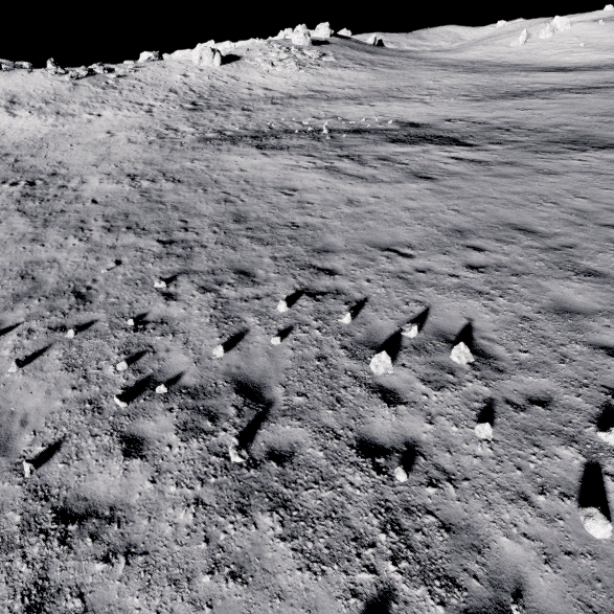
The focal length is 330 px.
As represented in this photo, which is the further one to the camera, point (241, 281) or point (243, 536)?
point (241, 281)

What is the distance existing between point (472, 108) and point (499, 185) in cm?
1831

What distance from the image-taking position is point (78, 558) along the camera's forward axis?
3981mm

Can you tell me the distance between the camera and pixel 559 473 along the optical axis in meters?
4.35

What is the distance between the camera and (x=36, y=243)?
11.6m

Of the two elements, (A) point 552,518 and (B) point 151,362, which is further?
(B) point 151,362

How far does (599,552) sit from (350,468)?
2.83 meters

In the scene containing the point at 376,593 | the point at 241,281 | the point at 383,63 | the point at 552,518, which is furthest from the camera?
the point at 383,63

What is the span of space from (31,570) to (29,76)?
2197 inches

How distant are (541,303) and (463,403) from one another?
3.47 metres

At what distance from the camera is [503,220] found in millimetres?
10491

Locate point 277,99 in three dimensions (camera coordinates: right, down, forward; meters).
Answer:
(-3.11, -21.82, 35.63)

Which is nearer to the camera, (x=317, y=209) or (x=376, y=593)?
(x=376, y=593)

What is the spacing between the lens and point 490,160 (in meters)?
15.5

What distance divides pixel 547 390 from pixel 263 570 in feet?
16.2

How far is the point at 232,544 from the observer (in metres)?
3.98

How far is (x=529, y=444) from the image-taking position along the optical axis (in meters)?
4.69

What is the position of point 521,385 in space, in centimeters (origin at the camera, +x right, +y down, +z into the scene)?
(353, 130, 550)

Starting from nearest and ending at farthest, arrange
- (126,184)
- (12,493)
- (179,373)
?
(12,493) → (179,373) → (126,184)

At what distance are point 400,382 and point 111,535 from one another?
4625mm

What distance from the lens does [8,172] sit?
777 inches

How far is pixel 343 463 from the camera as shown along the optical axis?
4.66 meters

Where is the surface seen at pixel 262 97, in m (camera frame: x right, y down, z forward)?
(-4.88, -22.57, 36.49)
